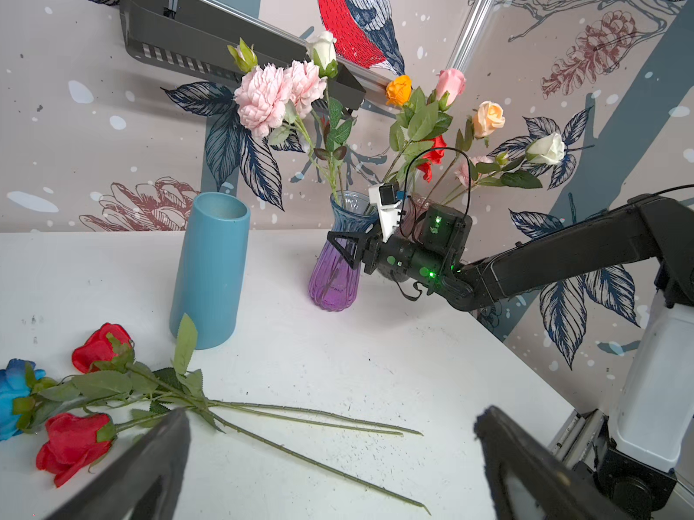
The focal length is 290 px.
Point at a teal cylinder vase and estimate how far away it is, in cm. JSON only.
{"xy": [211, 261], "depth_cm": 38.0}
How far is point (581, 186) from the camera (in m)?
0.65
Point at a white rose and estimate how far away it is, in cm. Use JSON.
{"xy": [547, 150], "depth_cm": 52.2}
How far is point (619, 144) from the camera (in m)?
0.59
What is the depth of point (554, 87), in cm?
67.2
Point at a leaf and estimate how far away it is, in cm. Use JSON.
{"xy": [610, 286], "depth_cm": 61.9}
